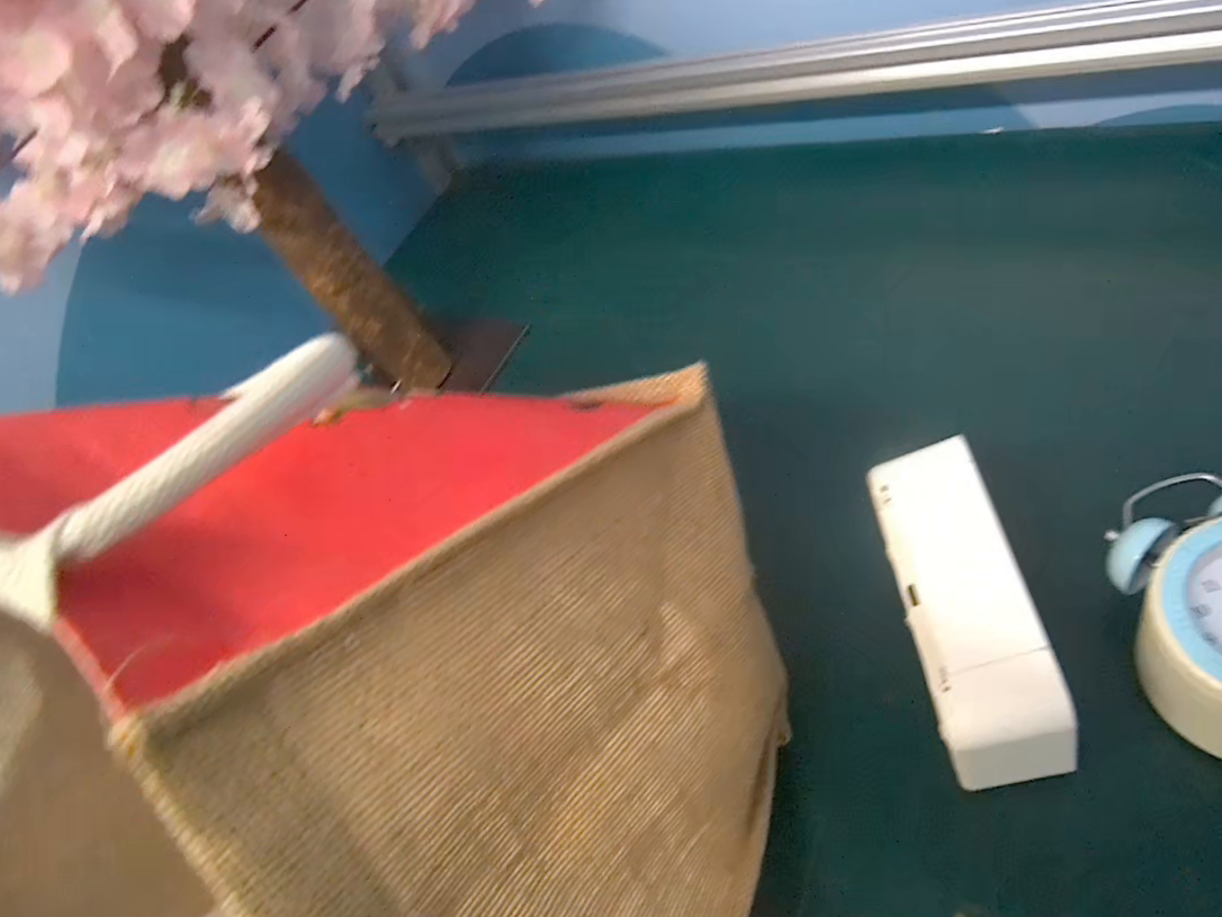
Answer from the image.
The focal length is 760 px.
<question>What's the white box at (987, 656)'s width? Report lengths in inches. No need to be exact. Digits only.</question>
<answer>2</answer>
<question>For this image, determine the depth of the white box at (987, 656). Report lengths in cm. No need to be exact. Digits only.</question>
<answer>31</answer>
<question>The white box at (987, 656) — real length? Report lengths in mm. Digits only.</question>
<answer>149</answer>
